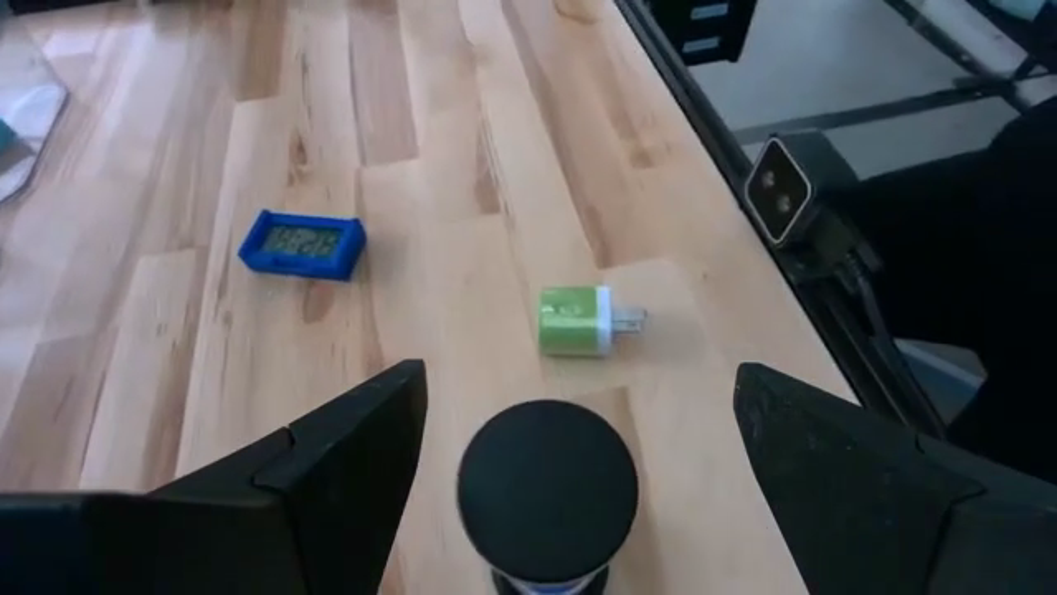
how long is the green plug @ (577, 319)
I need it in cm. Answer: 5.2
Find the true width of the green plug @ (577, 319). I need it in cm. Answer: 3.3
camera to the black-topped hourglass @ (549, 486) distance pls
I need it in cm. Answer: 13.4
